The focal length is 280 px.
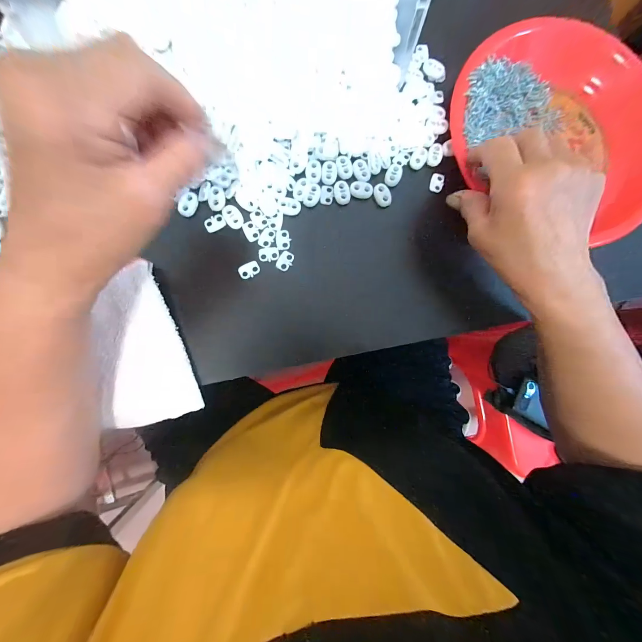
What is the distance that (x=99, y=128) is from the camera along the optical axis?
0.116m

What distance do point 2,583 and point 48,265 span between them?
193mm

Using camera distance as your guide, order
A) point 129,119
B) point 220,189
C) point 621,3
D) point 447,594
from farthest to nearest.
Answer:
1. point 621,3
2. point 220,189
3. point 447,594
4. point 129,119

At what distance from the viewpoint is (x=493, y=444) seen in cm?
60.3

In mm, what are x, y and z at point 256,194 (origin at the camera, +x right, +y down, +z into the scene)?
(-60, -118, 262)

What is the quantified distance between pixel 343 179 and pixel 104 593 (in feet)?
1.198

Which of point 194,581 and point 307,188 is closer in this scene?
point 194,581

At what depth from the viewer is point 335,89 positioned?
258 mm

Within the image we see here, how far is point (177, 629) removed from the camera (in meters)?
0.152

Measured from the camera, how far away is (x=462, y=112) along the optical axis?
0.268 m

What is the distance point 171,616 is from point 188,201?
294 millimetres

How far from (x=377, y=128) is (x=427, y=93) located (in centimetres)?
6.7

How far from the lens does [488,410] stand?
23.92 inches

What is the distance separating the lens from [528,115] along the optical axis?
0.292 metres

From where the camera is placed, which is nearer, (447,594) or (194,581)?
(447,594)

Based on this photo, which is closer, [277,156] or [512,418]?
[277,156]

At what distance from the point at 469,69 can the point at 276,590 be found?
444 millimetres

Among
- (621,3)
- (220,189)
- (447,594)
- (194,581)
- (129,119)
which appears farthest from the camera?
(621,3)

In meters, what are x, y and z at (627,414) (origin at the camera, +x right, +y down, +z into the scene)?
(0.252, 0.077, 0.230)

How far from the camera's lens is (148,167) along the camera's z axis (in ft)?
0.447

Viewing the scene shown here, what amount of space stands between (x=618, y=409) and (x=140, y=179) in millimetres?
372

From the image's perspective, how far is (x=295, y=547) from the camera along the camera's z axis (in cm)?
17.7

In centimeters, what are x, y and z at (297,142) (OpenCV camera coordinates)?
(-2.2, -16.7, 26.2)
